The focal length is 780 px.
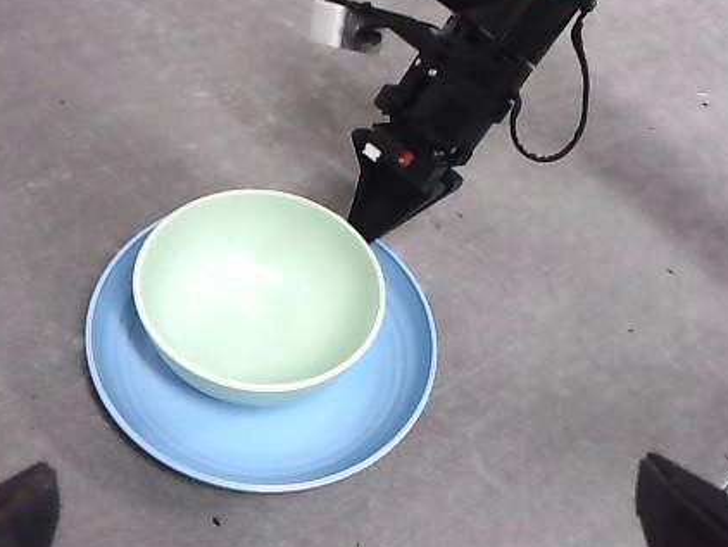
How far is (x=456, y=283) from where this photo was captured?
54.3cm

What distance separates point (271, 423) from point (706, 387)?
294mm

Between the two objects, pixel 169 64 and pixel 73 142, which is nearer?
pixel 73 142

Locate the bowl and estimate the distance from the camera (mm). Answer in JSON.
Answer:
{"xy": [256, 283], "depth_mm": 490}

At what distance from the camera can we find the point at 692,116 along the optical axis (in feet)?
2.48

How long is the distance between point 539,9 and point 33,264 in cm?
33.4

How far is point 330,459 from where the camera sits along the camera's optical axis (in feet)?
1.40

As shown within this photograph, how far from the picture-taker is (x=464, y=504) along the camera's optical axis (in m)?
0.43

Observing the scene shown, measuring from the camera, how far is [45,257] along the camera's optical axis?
1.609 ft

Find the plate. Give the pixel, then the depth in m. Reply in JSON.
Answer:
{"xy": [356, 430], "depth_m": 0.439}

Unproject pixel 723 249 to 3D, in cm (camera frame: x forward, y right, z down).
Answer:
(63.0, 28.5, -1.9)

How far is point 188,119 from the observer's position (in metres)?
0.61

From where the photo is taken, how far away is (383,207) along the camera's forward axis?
516 millimetres

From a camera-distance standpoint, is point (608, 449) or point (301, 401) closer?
point (301, 401)

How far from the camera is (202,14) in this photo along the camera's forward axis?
706 mm

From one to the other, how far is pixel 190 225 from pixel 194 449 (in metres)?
0.13

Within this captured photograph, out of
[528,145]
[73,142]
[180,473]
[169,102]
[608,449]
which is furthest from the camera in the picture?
[528,145]

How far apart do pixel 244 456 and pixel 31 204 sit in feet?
0.76

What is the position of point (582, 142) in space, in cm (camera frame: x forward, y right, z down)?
(69.0, 19.0, -11.4)
